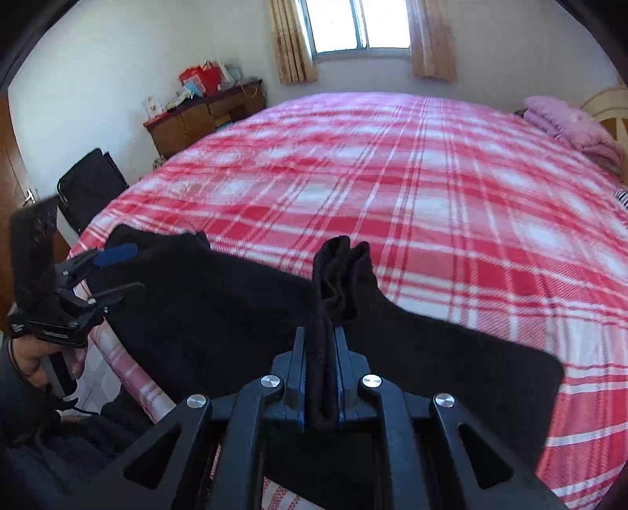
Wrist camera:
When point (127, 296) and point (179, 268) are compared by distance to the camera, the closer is point (127, 296).
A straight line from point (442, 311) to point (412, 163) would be 288mm long.
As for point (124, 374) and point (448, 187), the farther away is point (448, 187).
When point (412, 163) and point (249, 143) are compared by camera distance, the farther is point (249, 143).
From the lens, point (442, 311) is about 172mm away.
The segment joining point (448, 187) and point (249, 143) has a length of 527mm.
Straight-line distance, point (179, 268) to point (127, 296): 100mm.
